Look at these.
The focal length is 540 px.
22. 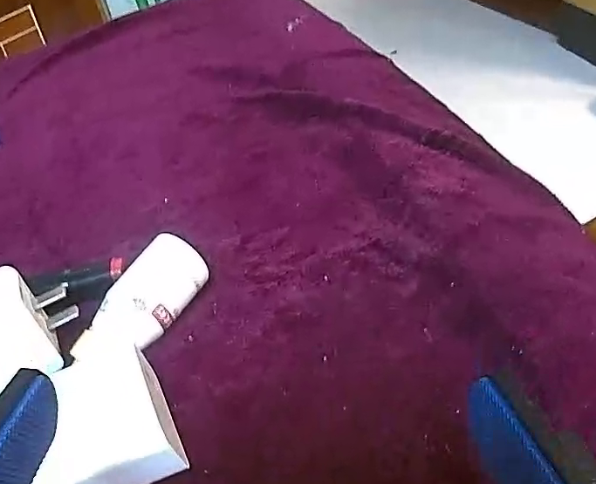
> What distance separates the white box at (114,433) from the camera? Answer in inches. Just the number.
5.9
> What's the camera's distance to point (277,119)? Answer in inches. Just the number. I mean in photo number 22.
12.9
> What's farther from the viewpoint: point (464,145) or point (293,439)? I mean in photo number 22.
point (464,145)
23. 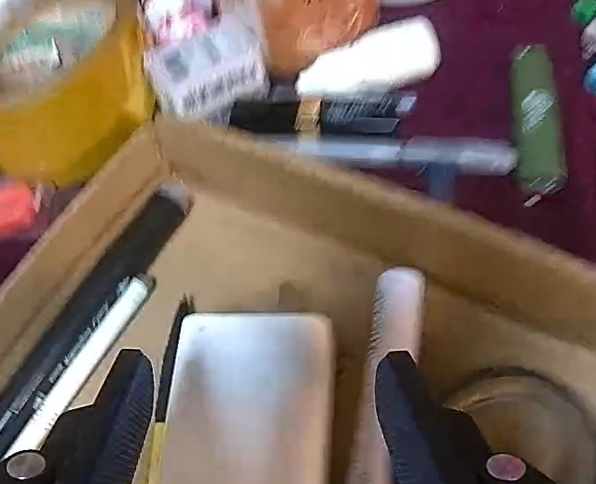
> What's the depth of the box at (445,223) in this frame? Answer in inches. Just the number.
6.2
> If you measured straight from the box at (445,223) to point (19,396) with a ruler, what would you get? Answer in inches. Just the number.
6.4
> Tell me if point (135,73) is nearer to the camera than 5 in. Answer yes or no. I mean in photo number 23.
no
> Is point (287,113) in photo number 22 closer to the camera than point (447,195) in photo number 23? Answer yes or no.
no
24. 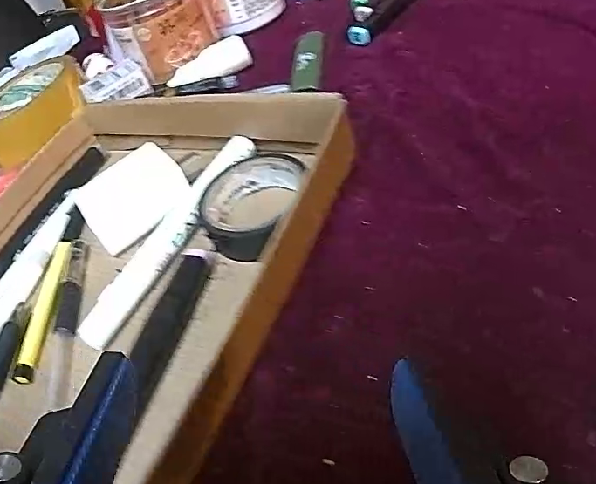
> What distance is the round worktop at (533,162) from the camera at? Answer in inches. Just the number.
10.1
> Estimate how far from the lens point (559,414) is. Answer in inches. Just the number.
6.7
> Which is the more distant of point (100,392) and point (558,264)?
point (558,264)
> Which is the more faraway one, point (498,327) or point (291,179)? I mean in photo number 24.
point (291,179)
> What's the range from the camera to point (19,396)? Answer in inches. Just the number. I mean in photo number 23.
6.9
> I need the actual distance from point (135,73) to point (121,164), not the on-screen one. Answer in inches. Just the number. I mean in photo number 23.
2.3
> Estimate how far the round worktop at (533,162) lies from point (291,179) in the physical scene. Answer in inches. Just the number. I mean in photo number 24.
4.9
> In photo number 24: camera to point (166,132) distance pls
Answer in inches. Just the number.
12.9
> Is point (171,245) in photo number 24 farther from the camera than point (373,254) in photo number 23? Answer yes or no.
yes
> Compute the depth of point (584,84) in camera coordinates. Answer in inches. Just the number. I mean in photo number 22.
67.5
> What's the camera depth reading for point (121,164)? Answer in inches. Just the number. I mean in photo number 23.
7.9
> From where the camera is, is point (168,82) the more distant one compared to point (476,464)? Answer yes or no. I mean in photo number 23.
yes
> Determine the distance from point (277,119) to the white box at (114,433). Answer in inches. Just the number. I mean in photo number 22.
8.9
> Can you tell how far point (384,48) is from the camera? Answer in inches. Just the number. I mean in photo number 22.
85.5
